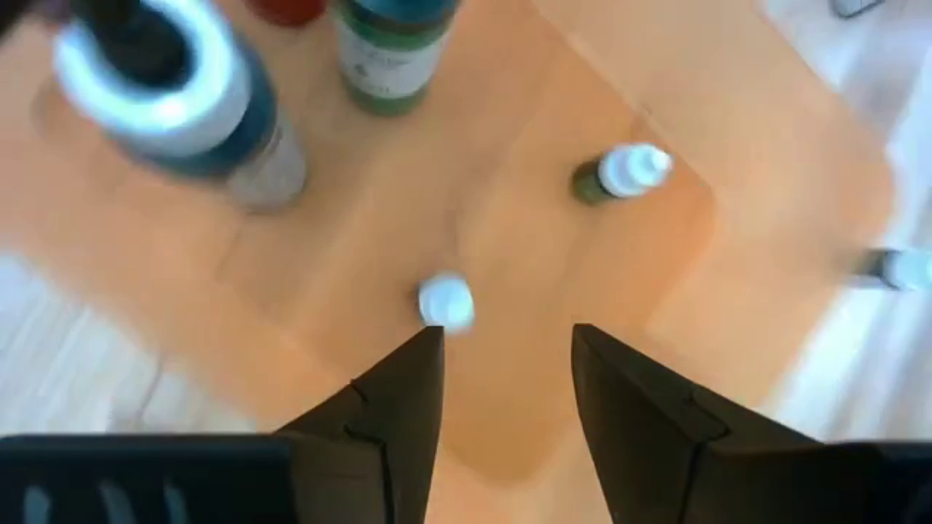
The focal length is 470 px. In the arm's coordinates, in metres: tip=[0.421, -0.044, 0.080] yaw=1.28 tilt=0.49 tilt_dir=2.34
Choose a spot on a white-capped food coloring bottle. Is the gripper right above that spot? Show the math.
White-capped food coloring bottle: at (447, 304)
Where the gripper would land: (438, 328)
Offset right in the image ≈ -0.002 m
Offset up in the image ≈ 0.011 m
Image right, in the arm's axes = (cos(yaw), sin(yaw)) = (cos(1.28), sin(1.28)) = (0.287, 0.958)
Image up, in the arm's axes = (-sin(yaw), cos(yaw)) = (-0.958, 0.287)
Move = offset right × image right + offset up × image up = -0.002 × (0.287, 0.958) + 0.011 × (-0.958, 0.287) = (-0.011, 0.001) m
Goal = tip + move = (0.421, -0.044) + (-0.011, 0.001) = (0.410, -0.043) m
Length of the move = √((-0.011)² + 0.001²) = 0.011 m
Lined up (within 0.02 m)? 0.011 < 0.02, so yes
